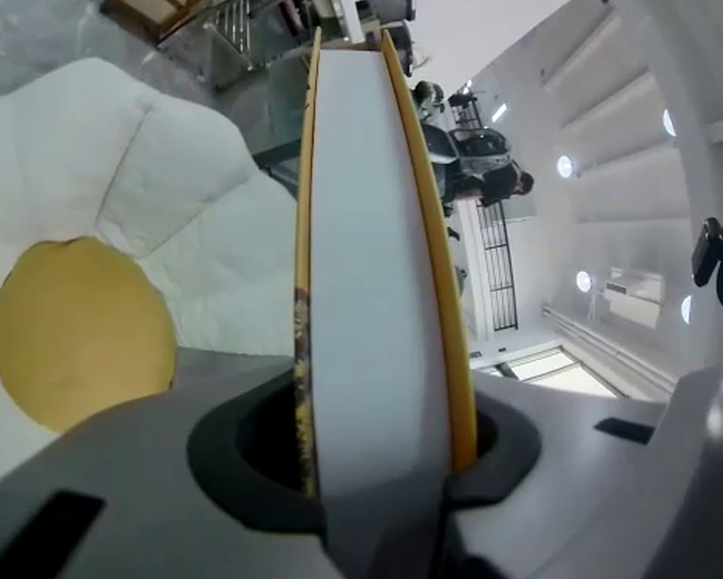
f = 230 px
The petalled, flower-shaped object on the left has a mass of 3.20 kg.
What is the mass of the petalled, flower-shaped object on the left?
3.20 kg
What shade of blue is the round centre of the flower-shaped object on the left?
It's yellow, not blue.
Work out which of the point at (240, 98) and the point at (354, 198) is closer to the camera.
The point at (354, 198).
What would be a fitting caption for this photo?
Gripper holding a book near a flower-shaped cushion
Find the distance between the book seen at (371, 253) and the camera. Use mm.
~83 mm.
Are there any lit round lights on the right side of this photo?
Yes, several round lights are glowing there.
